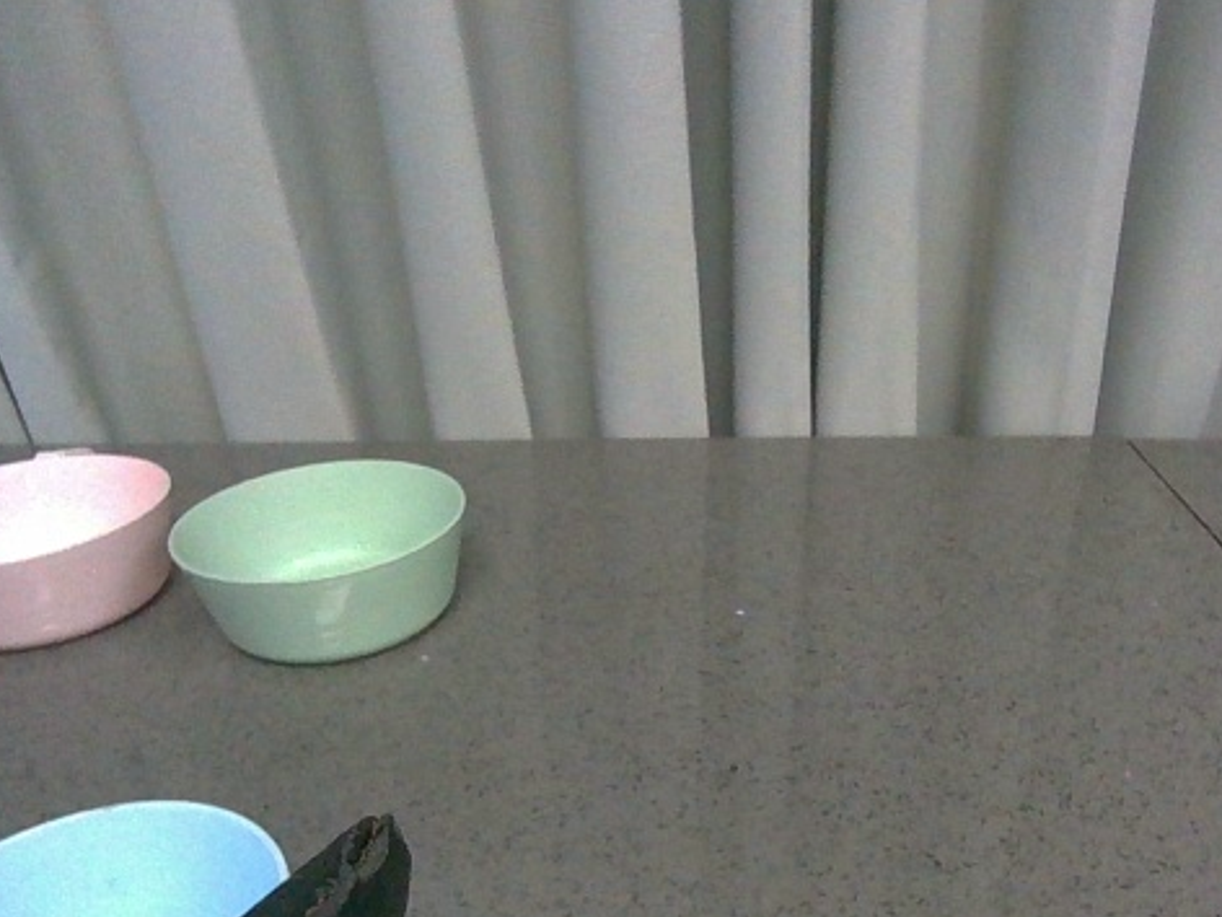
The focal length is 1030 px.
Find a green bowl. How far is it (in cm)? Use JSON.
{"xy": [322, 586], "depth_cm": 37.7}
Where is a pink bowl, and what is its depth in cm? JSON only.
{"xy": [22, 573], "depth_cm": 39.4}
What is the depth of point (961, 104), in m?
0.538
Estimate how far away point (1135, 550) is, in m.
0.491
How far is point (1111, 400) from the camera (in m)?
0.625
